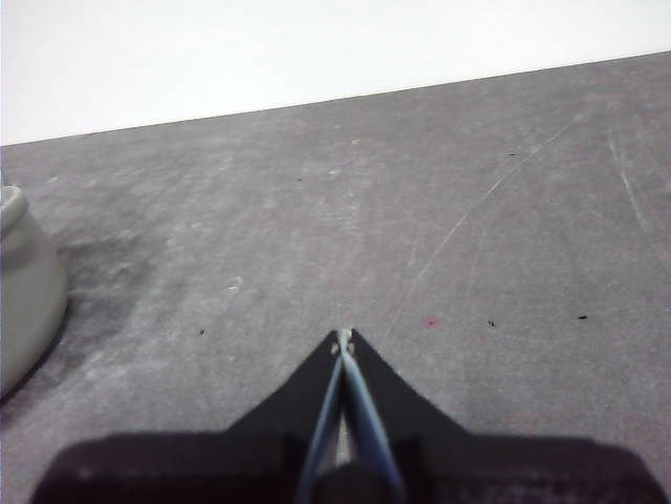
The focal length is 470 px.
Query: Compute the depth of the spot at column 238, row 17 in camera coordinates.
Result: 699 millimeters
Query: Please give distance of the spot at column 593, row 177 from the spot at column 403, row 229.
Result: 176 millimeters
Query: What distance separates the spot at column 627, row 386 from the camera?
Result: 240 millimeters
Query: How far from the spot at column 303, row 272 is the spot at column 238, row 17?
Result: 503 millimeters
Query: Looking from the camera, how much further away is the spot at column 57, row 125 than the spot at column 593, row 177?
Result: 404 millimeters
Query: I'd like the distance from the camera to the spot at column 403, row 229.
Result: 398 millimeters
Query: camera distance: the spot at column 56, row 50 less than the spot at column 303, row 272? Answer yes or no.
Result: no
